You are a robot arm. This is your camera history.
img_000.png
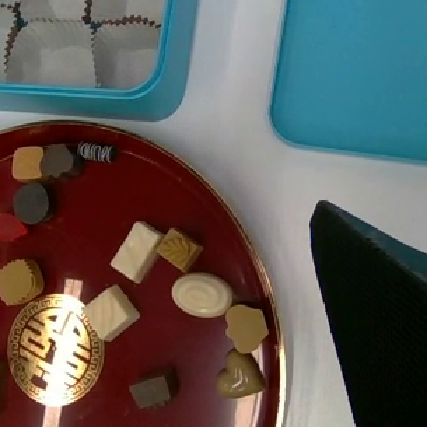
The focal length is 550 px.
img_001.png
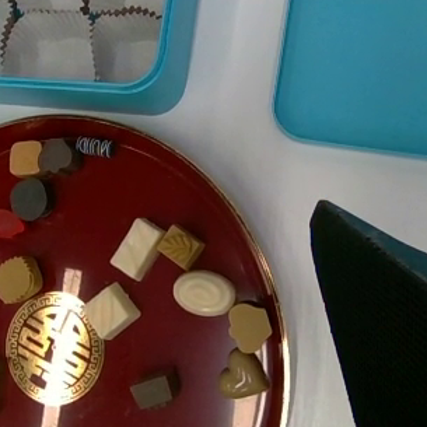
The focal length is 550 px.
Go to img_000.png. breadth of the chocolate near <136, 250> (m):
0.022
